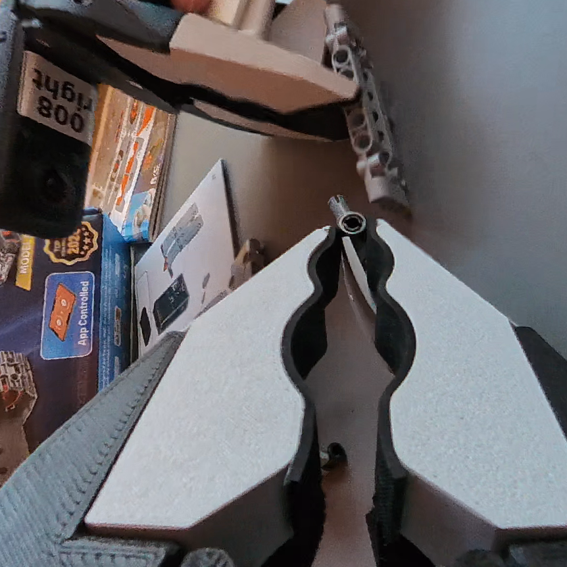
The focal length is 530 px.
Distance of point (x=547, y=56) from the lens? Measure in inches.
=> 5.7 inches
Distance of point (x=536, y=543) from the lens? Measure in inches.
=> 2.4 inches
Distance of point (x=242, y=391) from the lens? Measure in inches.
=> 3.4 inches
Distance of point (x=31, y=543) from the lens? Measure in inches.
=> 2.7 inches
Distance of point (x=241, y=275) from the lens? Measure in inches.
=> 9.9 inches
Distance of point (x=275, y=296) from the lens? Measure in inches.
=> 4.2 inches
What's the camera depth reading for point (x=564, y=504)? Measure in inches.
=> 2.5 inches
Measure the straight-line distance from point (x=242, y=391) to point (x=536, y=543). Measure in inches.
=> 1.8 inches
